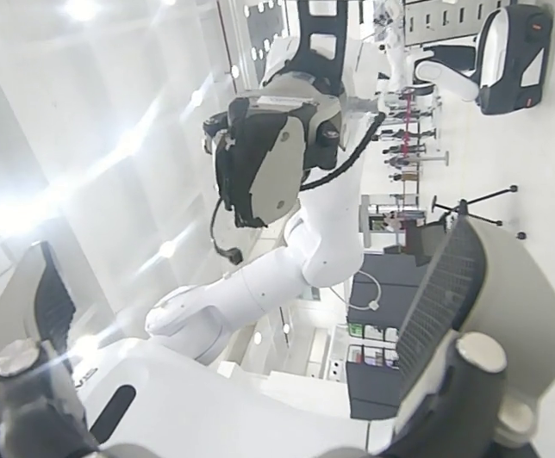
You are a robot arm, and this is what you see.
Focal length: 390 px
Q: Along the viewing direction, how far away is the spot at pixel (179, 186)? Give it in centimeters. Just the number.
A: 597.5
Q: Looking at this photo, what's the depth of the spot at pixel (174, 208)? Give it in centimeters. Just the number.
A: 590.3
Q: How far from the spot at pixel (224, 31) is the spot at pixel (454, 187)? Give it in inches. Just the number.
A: 185.5
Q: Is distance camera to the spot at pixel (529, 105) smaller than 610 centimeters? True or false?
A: true
